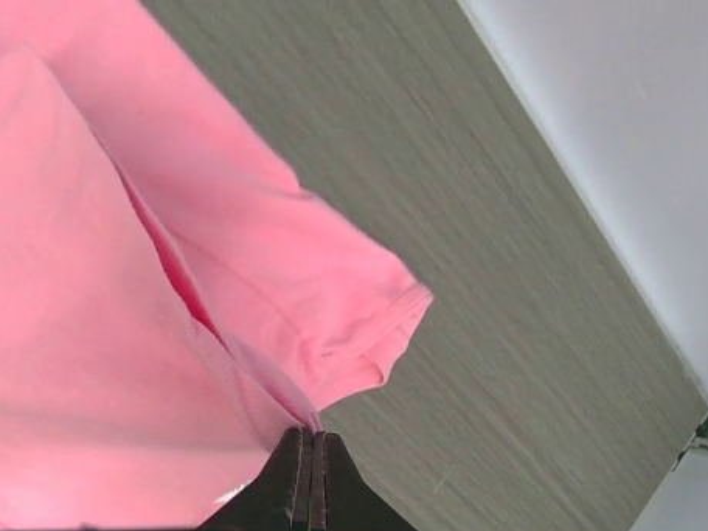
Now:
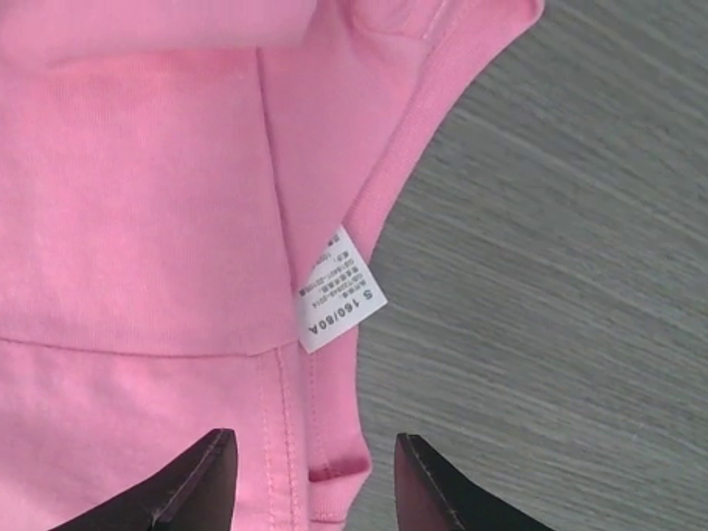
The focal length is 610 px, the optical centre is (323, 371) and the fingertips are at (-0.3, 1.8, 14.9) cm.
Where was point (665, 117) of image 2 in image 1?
[424, 393]
